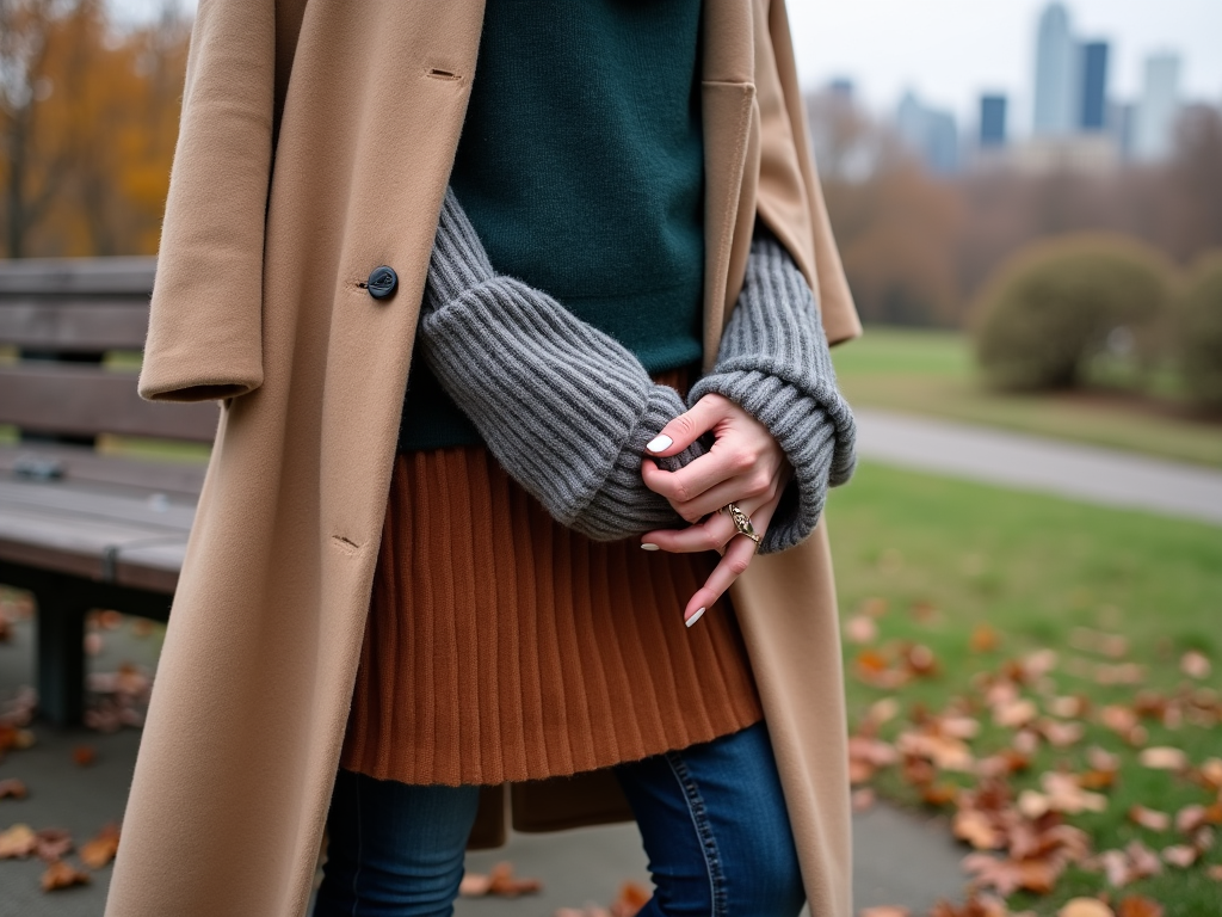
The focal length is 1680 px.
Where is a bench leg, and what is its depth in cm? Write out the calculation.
Pixel: (61, 659)
Endpoints: (59, 597), (62, 725)
Size in the image = sqrt((62 - 59)^2 + (725 - 597)^2) = 128 px
Actual size ≈ 29.2 cm
Distance = focal length * actual size / size in the image = 1680 * 29.2 / 128 = 383.2 cm
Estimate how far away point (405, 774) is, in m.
2.026
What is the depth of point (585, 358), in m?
1.983
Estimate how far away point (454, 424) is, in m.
2.040
